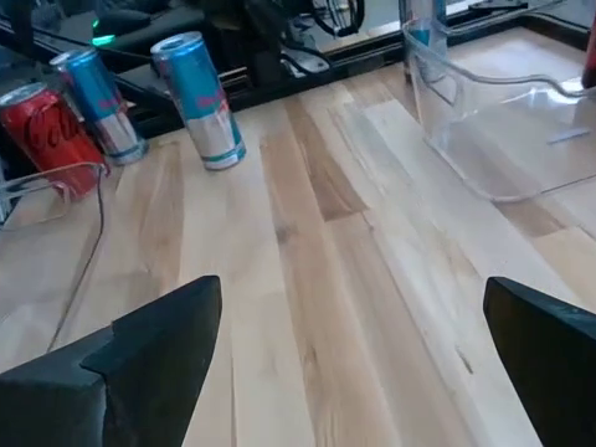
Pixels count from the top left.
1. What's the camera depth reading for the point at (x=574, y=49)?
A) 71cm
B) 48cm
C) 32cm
B
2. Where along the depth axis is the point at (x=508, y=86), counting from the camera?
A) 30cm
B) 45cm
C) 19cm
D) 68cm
B
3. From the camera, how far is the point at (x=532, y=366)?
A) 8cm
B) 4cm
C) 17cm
A
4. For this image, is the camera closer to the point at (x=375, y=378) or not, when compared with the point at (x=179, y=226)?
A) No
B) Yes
B
